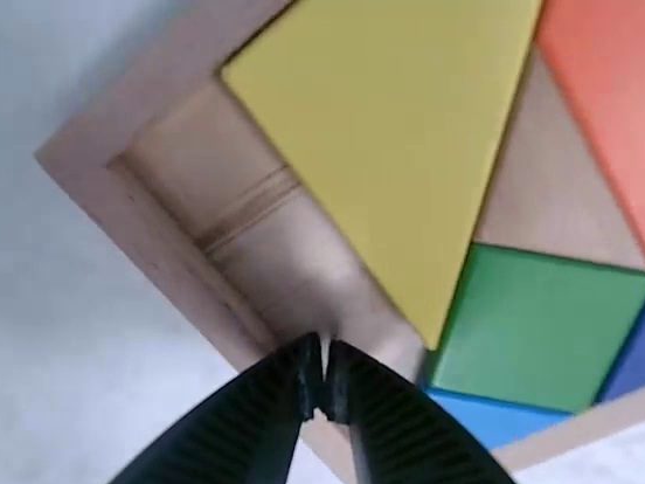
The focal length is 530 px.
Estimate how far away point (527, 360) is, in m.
0.15
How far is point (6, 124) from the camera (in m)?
0.12
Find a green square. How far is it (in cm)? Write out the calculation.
Location: (540, 322)
Edge pixels: (450, 313), (621, 347)
Span in the image = sqrt((621 - 450)^2 + (347 - 313)^2) = 174 px
Real span: about 5.0 cm
Depth = focal length * real span / span in the image = 530 * 5.0 / 174 = 15.2 cm
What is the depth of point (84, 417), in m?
0.15
